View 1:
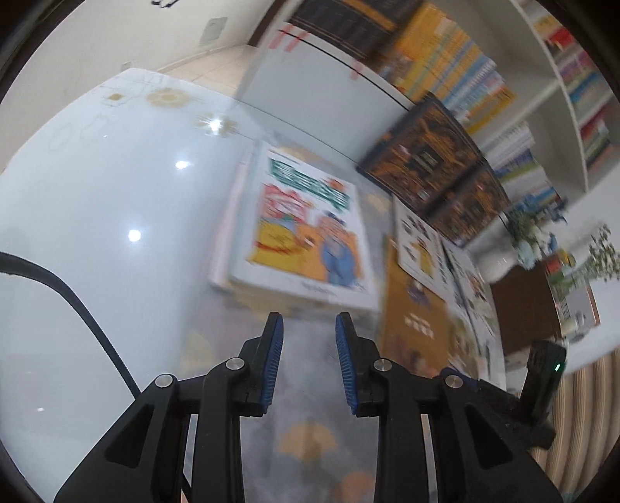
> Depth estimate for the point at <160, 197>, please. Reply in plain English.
Somewhere near 21.6 centimetres.
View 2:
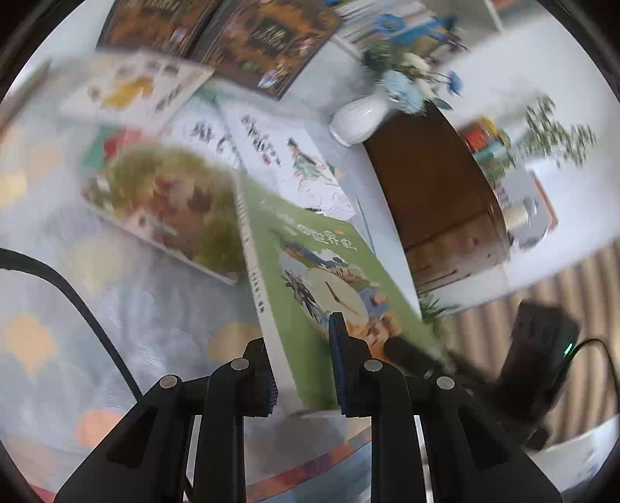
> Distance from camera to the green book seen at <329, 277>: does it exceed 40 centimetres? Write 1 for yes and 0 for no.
0
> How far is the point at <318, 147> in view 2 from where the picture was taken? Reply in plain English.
Roughly 42.1 centimetres.
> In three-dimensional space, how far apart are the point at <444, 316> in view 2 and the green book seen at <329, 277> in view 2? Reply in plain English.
I'd say 171.2 centimetres.
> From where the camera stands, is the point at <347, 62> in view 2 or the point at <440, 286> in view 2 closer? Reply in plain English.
Should be the point at <347, 62> in view 2.
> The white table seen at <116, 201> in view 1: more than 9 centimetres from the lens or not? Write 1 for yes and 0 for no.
1
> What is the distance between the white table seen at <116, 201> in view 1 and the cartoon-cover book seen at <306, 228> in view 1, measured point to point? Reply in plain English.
I get 21.6 centimetres.
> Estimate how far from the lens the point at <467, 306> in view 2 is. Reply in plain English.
Its depth is about 138.8 centimetres.
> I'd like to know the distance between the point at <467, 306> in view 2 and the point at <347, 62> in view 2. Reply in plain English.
Roughly 164.4 centimetres in a straight line.
